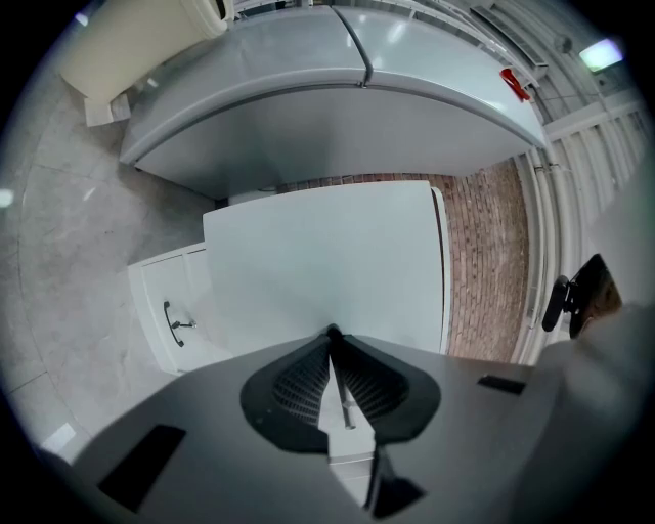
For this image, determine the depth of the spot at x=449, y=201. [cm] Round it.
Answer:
79 cm
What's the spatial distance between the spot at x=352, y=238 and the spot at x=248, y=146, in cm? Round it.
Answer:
49 cm
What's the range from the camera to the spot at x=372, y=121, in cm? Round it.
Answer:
33 cm
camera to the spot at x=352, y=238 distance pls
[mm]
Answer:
109 mm
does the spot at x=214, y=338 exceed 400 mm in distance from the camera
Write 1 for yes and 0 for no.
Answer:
0
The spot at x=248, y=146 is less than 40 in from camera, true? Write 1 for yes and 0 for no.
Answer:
1
